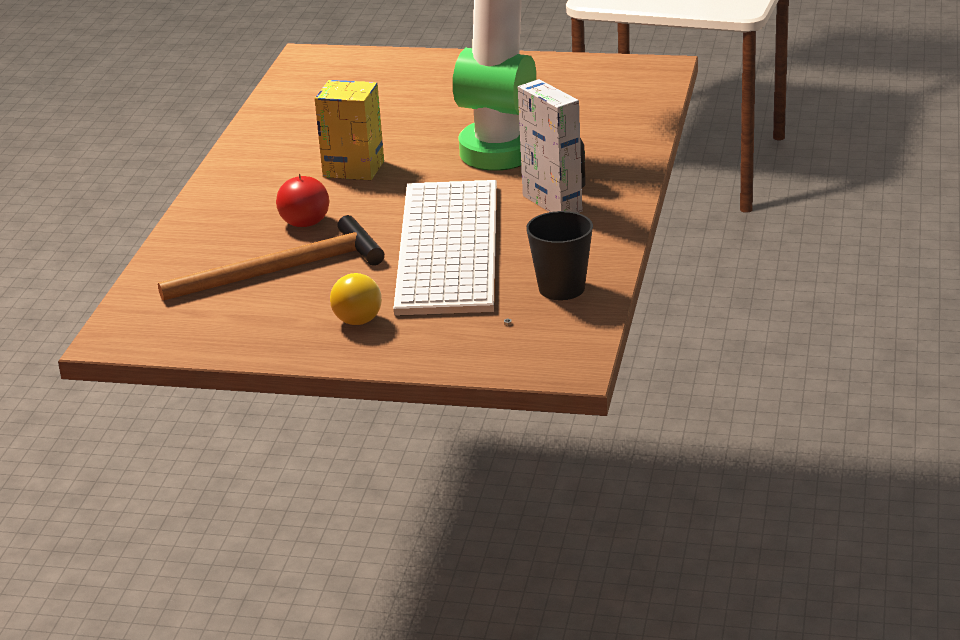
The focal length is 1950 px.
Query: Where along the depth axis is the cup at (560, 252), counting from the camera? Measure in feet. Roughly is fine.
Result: 8 feet
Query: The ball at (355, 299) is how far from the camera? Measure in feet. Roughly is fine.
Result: 8 feet
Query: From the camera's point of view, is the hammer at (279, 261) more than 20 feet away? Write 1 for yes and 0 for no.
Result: 0
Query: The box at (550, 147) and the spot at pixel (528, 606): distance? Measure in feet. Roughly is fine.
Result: 3 feet
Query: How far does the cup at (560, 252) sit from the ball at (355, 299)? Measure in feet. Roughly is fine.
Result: 1 foot
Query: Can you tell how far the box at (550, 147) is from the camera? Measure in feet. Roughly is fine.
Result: 9 feet
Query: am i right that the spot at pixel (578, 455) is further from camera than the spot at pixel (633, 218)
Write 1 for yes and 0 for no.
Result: 1
